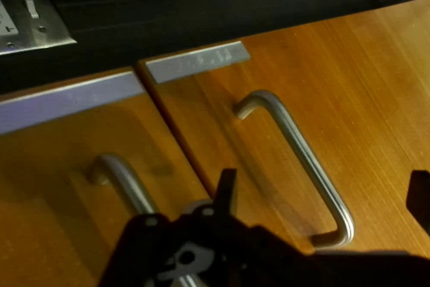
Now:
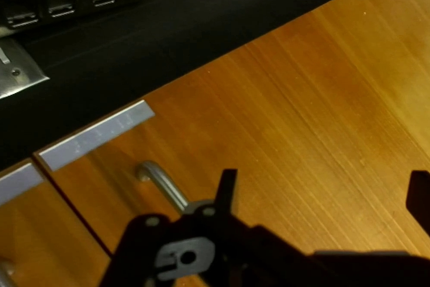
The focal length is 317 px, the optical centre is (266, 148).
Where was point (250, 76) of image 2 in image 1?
[328, 49]
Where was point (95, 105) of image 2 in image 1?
hidden
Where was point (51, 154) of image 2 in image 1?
[157, 66]
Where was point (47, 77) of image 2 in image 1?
[74, 40]
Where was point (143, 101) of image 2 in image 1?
[240, 42]
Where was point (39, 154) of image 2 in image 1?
[146, 63]
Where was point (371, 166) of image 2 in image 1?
[429, 160]
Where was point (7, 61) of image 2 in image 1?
[36, 16]
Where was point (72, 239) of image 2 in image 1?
[171, 159]
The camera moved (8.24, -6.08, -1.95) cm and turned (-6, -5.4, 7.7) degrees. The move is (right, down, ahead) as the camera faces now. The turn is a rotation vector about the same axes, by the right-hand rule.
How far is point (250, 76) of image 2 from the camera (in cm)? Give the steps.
Same point in image 1: (328, 49)
Lens distortion: small
Without the rotation = (328, 49) rotated by (6, 5.4, -7.7) degrees = (346, -2)
Parallax in x = 346 - 250 = 96 px
Pixels from centre = 346 - 266 = 80 px
Depth = (focal length · move right - pixels from centre · move ahead) / parallax = (317 · 8.24 - 80 · (-1.95)) / 96 = (2612.08 - (-156)) / 96 = 2768.08 / 96 = 28.8 cm
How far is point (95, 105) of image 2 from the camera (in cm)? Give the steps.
Same point in image 1: hidden, so can't triangulate
Depth ≈ 51.5 cm
